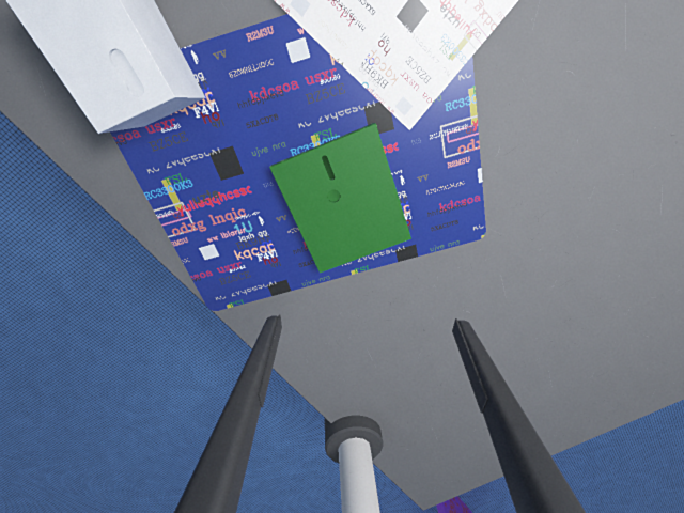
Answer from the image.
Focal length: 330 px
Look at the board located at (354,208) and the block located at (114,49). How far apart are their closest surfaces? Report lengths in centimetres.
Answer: 8.1 cm
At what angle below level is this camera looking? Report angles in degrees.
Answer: 64 degrees
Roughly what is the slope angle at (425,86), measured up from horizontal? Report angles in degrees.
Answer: 0 degrees
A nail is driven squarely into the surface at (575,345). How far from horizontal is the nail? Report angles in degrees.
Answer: 90 degrees
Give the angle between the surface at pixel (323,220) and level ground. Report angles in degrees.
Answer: 0 degrees
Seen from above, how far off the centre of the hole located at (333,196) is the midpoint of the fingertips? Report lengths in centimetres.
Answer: 0.7 cm
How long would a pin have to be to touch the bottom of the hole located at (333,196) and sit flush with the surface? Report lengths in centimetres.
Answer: 0.3 cm
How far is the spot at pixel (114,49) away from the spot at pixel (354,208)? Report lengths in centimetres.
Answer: 22.5 cm
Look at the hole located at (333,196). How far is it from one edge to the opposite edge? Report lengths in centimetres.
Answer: 1.4 cm
